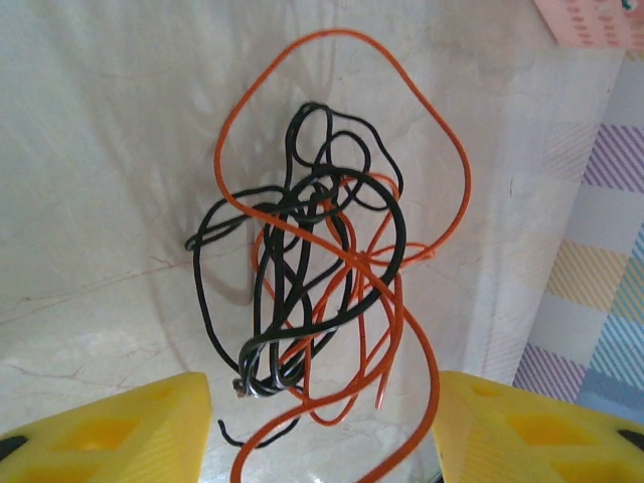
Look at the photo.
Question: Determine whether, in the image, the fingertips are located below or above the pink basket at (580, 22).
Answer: below

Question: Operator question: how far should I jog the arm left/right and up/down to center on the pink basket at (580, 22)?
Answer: 171 mm to the right, 90 mm up

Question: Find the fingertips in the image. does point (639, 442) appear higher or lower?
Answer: lower

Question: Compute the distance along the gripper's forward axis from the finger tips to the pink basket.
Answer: approx. 223 mm

